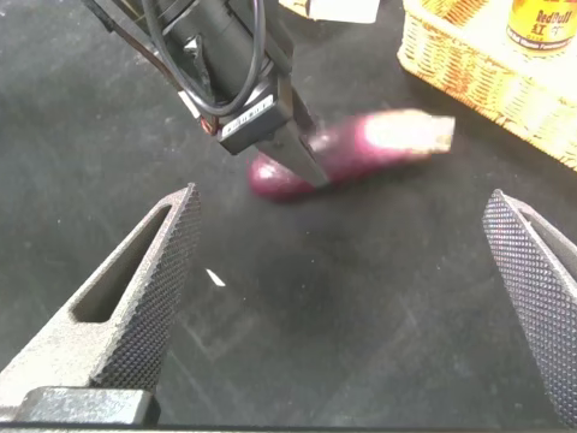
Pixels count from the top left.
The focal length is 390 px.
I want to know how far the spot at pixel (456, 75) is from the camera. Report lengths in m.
0.340
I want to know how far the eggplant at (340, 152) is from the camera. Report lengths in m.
0.311
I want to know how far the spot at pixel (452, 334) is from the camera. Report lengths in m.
0.276
